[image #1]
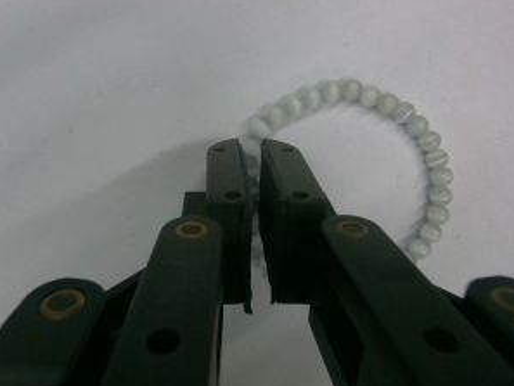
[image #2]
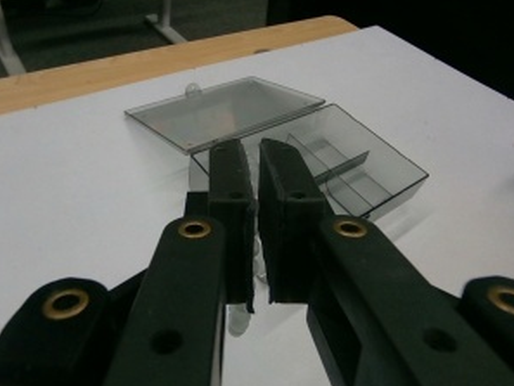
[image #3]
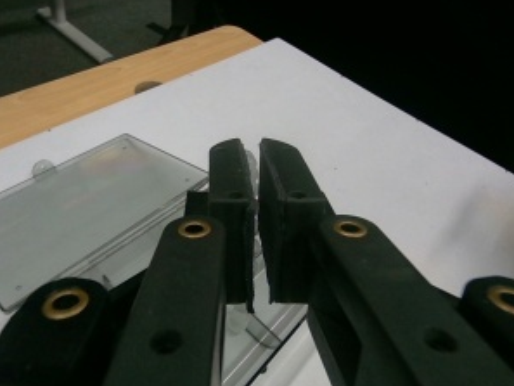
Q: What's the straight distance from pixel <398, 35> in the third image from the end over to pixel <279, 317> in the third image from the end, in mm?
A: 95 mm
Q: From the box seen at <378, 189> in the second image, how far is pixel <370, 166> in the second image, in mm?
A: 24 mm
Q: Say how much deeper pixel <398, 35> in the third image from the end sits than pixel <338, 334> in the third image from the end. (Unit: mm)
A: 44 mm
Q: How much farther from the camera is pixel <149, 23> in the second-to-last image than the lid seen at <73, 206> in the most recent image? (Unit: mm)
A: 1656 mm
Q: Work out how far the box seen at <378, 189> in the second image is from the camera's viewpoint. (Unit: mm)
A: 398 mm
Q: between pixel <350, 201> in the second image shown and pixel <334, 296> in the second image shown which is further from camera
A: pixel <350, 201> in the second image shown
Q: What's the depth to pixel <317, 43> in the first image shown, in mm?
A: 115 mm
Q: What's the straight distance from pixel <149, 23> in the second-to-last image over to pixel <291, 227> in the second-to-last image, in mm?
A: 2180 mm
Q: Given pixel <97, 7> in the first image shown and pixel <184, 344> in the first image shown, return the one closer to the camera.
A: pixel <184, 344> in the first image shown
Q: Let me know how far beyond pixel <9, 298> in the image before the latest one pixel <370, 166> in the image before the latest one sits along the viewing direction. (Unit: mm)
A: 151 mm
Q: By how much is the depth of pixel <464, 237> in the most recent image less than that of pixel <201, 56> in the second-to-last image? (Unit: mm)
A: 142 mm
